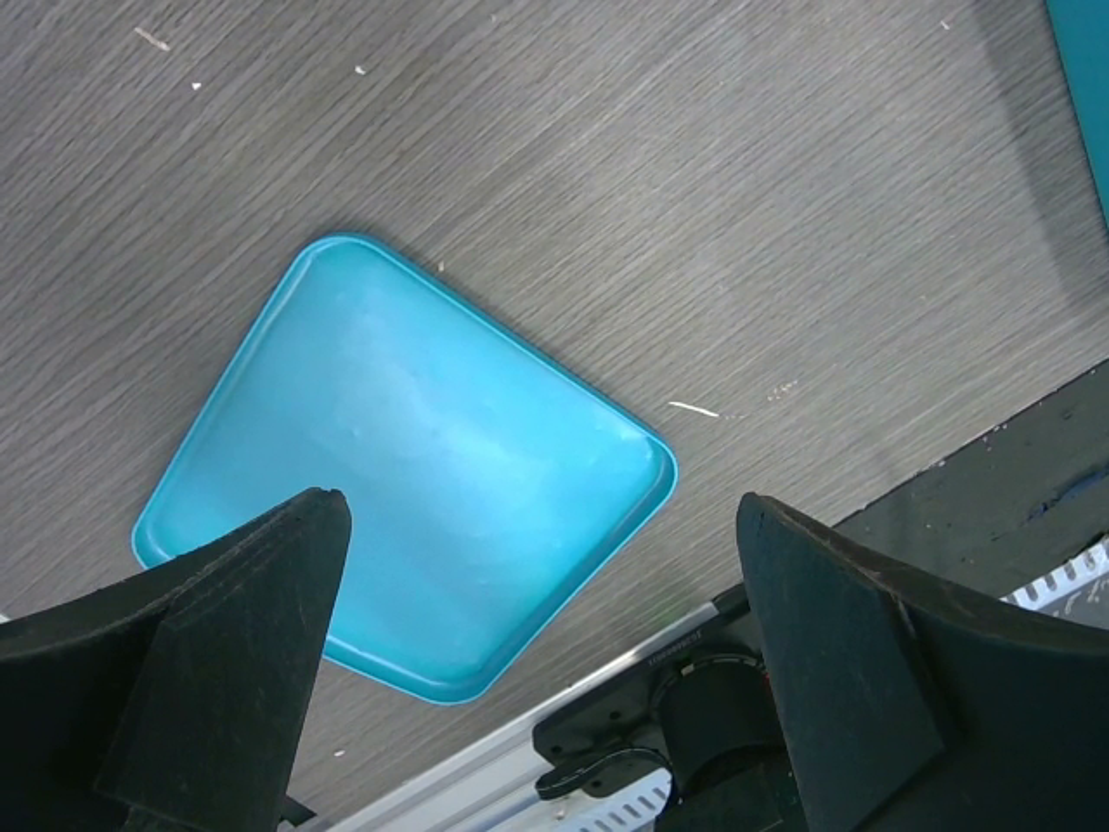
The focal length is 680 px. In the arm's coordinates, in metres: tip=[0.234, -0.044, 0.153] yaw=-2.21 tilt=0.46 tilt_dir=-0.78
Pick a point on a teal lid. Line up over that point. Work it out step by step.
Teal lid: pixel (401, 434)
Where the gripper would land: (520, 324)
Error right in the image: about -0.052 m
Error up in the image: about -0.049 m
Image right, in the arm's axes = (cos(yaw), sin(yaw)) = (cos(-2.21), sin(-2.21)) = (-0.597, -0.803)
Image up, in the arm's axes = (-sin(yaw), cos(yaw)) = (0.803, -0.597)
Move = error right * image right + error up * image up = -0.052 * (-0.597, -0.803) + (-0.049) * (0.803, -0.597) = (-0.008, 0.071) m
New position = tip + move = (0.234, -0.044) + (-0.008, 0.071) = (0.226, 0.027) m
Length of the move = sqrt((-0.008)^2 + 0.071^2) = 0.071 m
Lined up before moving (within 0.02 m)? 0.071 >= 0.02, so no
